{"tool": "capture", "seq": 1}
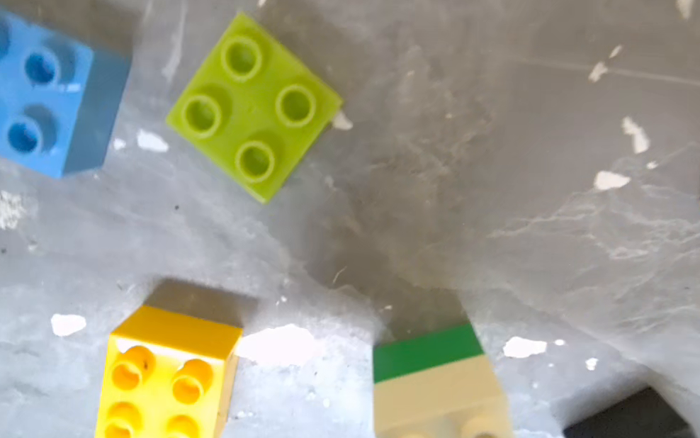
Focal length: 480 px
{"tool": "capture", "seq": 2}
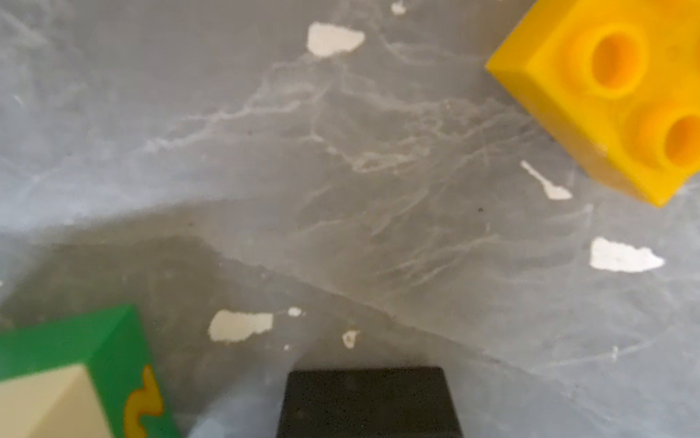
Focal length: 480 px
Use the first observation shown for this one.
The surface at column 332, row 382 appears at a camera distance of 15.3cm.
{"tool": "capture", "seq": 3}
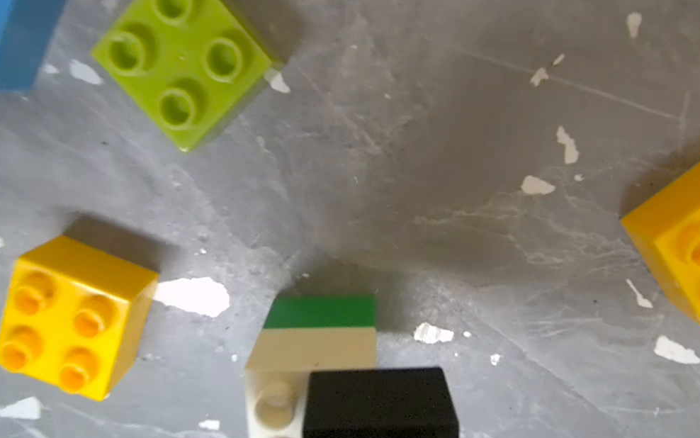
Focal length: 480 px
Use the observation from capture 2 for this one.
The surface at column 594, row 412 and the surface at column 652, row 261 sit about 3.5cm from each other.
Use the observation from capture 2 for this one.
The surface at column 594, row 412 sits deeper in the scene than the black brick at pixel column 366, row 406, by 2.1cm.
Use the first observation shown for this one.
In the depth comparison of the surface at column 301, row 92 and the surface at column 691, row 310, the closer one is the surface at column 301, row 92.
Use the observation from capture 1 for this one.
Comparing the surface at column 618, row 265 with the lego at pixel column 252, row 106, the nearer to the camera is the lego at pixel column 252, row 106.
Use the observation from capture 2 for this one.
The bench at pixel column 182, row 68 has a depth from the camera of 8.4cm.
